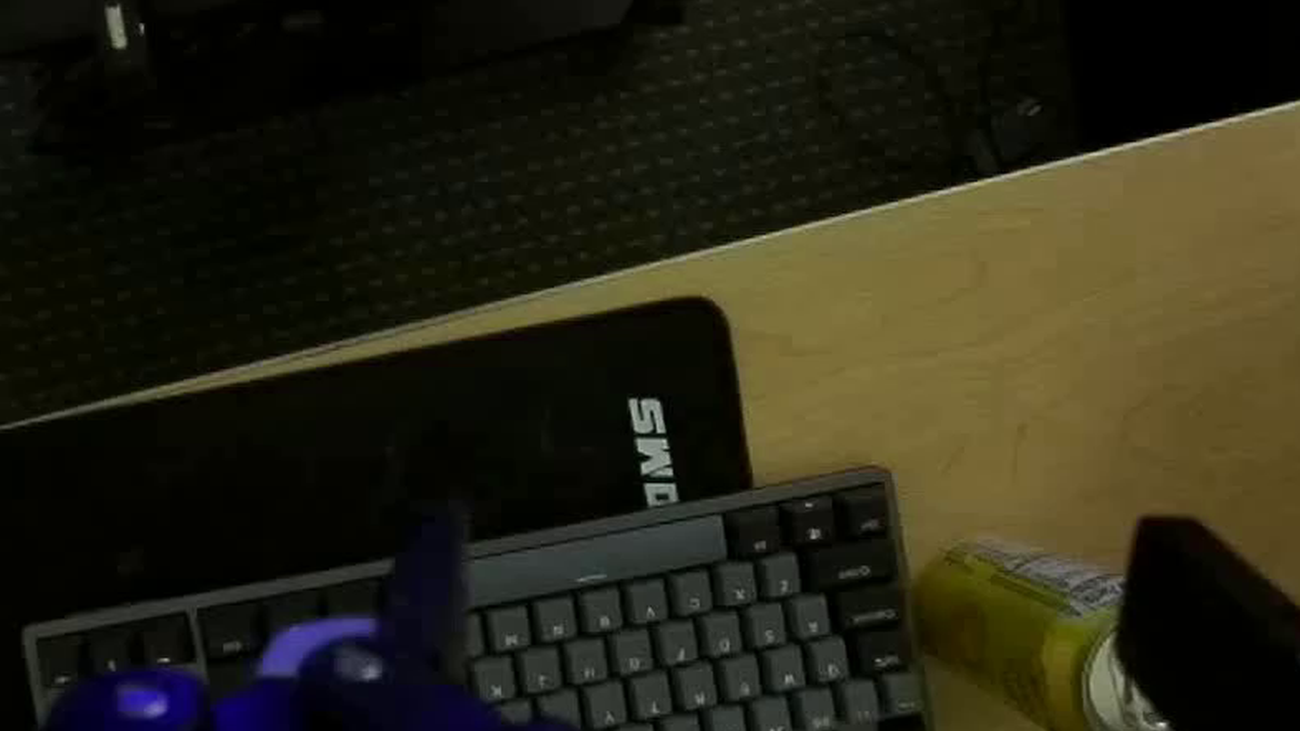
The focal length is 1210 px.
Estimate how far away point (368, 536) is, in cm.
51.1
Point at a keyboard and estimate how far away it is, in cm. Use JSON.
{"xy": [687, 627], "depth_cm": 50.5}
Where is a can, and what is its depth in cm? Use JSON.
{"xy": [1018, 607], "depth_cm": 47.2}
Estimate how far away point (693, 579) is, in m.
0.505
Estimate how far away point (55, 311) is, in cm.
126.4
